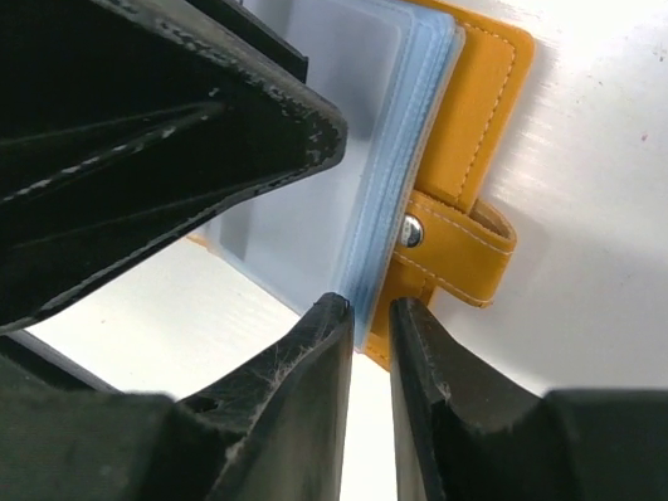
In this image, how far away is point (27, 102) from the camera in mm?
81

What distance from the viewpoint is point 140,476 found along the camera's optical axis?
0.116 feet

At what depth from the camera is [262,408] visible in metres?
0.073

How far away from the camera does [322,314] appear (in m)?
0.126

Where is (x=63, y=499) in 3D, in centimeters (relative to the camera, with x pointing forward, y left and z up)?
(3.2, 1.5, -1.4)

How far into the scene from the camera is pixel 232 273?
0.207m

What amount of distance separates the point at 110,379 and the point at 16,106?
0.694 feet

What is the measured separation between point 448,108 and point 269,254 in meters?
0.075

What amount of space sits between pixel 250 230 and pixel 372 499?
116mm

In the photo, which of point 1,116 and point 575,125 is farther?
point 575,125

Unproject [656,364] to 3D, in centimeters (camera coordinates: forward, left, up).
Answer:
(14.5, -9.0, -3.2)

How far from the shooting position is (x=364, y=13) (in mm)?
137

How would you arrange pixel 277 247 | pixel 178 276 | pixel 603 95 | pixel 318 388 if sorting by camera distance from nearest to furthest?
pixel 318 388, pixel 603 95, pixel 277 247, pixel 178 276

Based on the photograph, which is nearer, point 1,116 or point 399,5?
point 1,116

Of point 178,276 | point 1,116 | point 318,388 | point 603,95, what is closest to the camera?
point 1,116

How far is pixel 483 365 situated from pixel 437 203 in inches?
2.34

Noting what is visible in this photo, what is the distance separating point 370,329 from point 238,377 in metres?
0.084

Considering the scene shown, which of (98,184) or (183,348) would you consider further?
(183,348)

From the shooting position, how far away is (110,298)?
0.246 m

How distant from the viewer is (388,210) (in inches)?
5.74

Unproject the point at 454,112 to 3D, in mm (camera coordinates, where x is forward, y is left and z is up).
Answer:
(137, -31, 35)

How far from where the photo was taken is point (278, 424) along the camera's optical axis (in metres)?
0.064

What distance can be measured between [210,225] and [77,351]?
0.413 feet
